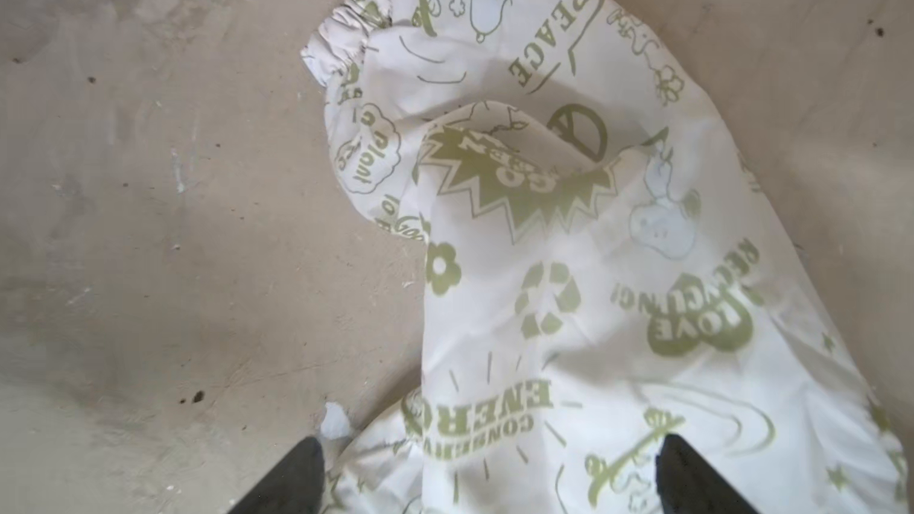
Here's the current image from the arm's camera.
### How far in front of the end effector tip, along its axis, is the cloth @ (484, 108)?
132 millimetres.

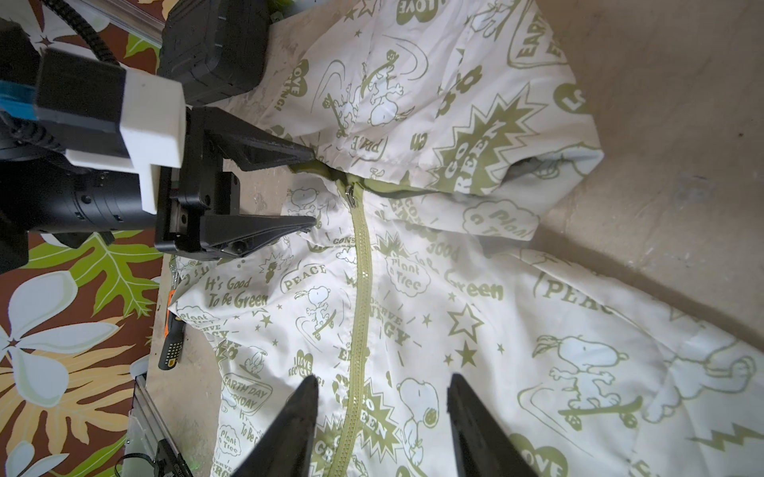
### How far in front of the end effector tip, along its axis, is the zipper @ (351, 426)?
94 millimetres.

